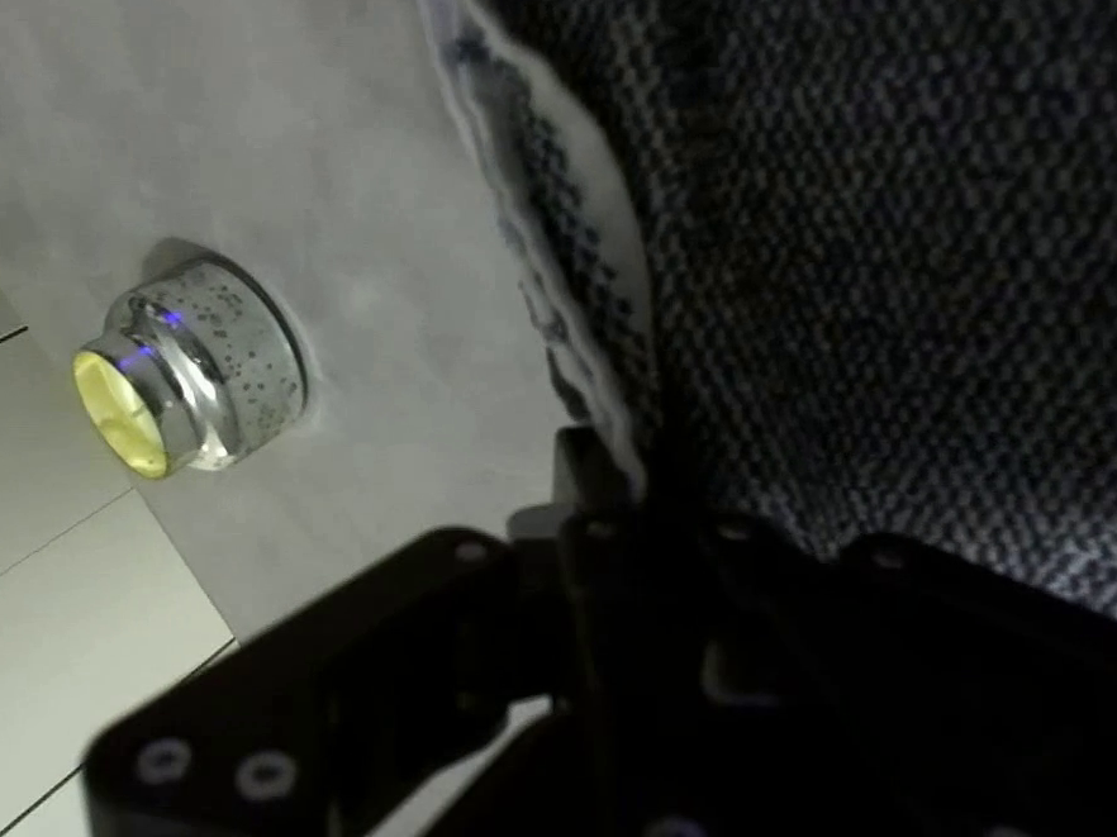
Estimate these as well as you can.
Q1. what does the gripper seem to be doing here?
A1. it seems to be gripping or handling the edge of a dark woven fabric.

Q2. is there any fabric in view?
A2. yes, a dark woven one

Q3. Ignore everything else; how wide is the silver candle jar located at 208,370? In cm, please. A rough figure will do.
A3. About 9 cm

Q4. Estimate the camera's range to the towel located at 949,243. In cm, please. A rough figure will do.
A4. About 15 cm

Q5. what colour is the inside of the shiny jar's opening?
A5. yellow

